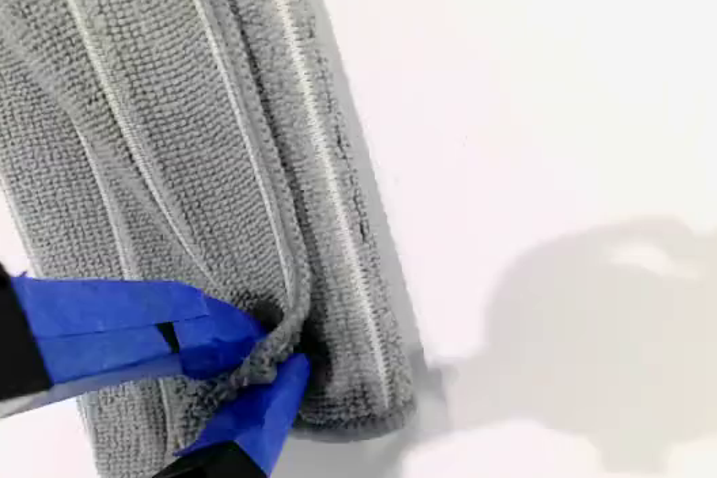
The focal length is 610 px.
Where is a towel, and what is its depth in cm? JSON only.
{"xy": [147, 136], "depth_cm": 14.0}
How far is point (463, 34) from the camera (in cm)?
13.4
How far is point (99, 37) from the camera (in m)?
0.137
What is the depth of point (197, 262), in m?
0.145
